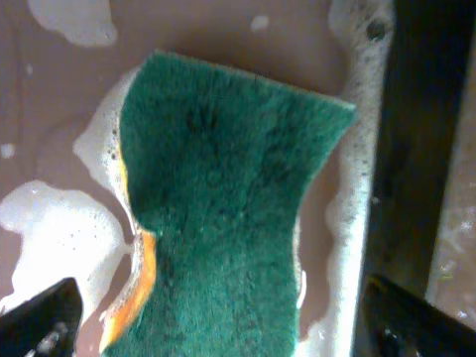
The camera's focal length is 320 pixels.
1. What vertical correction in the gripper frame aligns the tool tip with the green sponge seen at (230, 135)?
up by 1.6 inches
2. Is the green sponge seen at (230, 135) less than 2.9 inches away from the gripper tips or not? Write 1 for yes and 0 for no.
1
